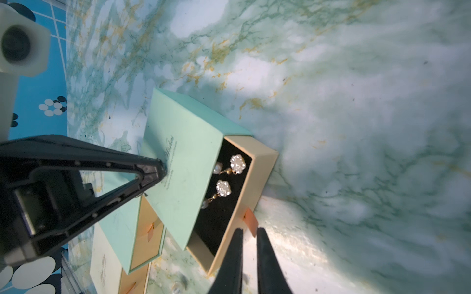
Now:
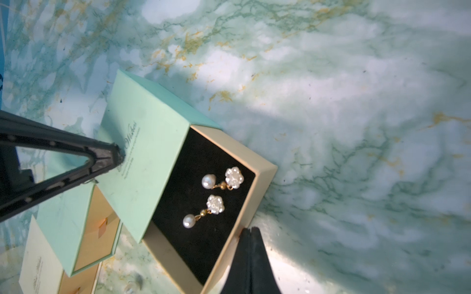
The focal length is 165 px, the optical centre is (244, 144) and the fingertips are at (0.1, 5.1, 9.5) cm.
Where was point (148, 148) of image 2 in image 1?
[186, 160]
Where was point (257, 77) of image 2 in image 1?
[289, 81]
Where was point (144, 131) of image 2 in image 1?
[181, 144]
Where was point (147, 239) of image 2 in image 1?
[190, 245]
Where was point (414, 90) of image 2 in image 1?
out of view
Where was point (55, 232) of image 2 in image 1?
[114, 235]
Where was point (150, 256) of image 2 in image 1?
[192, 259]
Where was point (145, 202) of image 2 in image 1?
[186, 211]
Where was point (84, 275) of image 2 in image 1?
[138, 273]
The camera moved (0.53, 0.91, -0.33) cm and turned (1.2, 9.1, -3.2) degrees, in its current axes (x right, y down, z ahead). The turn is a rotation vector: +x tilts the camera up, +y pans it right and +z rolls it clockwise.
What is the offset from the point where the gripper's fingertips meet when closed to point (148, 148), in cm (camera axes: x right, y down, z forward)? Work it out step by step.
Match in image 1: (186, 160)
Lens distortion: small, but non-square pixels can throw off triangulation
Depth ≈ 11.4 cm
Right of the camera = (x - centre x) · depth / focal length = (148 - 244) · 11.4 / 165 = -6.6 cm
Down from the camera = (y - centre y) · depth / focal length = (148 - 144) · 11.4 / 165 = 0.3 cm
Offset = (right, down, depth) - fingertips = (-6.6, 0.3, 11.4) - (0.1, 5.1, 9.5) = (-6.7, -4.8, 1.9) cm
Would the fingertips close on that exact spot? no
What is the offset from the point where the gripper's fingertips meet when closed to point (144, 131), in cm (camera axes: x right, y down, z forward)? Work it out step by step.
Match in image 1: (181, 144)
Lens distortion: small
Without the rotation = (181, 144) rotated by (-1.2, -9.1, 3.2) degrees = (149, 143)
Disparity in y = 143 - 131 = 12 px
Pixels from centre = 143 - 144 = -1 px
Depth = (focal length · move down - pixels from centre · move ahead) / disparity = (165 · 0.91 - (-1) · (-0.33)) / 12 = (150.15 - 0.33) / 12 = 149.82 / 12 = 12.5 cm
Right of the camera = (x - centre x) · depth / focal length = (144 - 244) · 12.5 / 165 = -7.6 cm
Down from the camera = (y - centre y) · depth / focal length = (131 - 144) · 12.5 / 165 = -1.0 cm
Offset = (right, down, depth) - fingertips = (-7.6, -1.0, 12.5) - (0.1, 5.1, 9.5) = (-7.7, -6.1, 3.0) cm
Would the fingertips close on that exact spot? no
